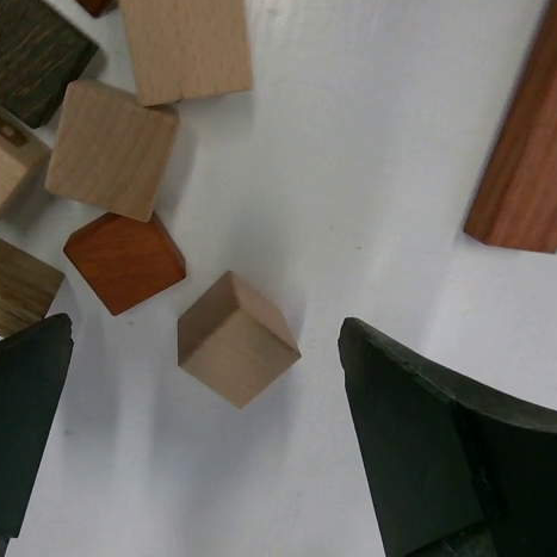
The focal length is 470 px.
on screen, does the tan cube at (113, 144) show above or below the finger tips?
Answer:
above
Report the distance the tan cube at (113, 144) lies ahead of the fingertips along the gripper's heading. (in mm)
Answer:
22 mm
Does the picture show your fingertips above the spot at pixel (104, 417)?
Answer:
yes
